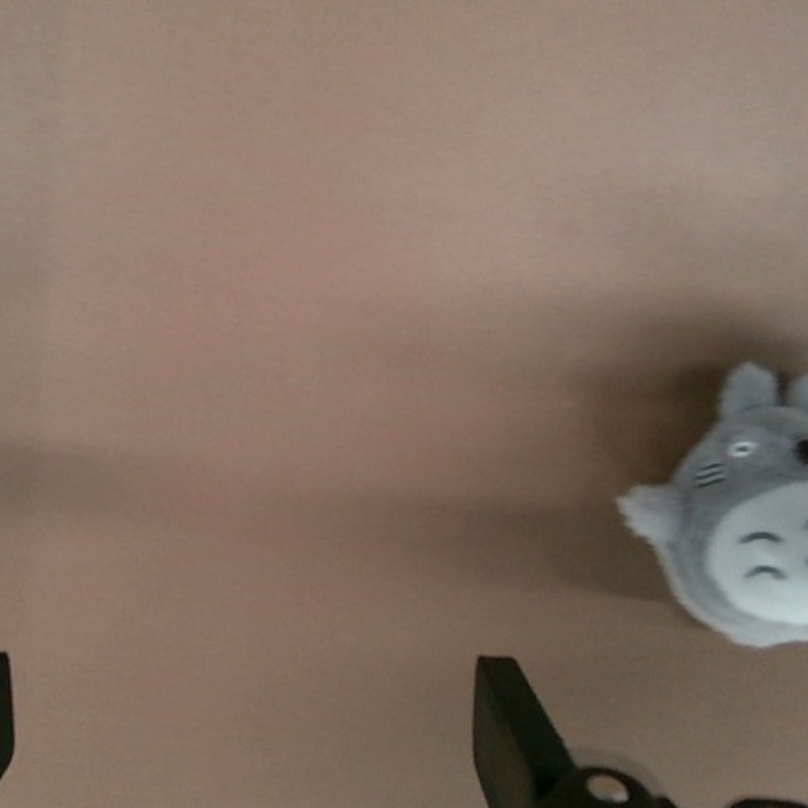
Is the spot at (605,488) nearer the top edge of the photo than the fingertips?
Yes
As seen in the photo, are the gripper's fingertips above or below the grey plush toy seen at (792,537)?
Below
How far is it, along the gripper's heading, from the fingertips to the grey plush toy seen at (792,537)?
Approximately 0.120 metres
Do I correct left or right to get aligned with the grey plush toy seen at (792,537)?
Right
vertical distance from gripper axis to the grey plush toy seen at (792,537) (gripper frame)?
0.003 metres up
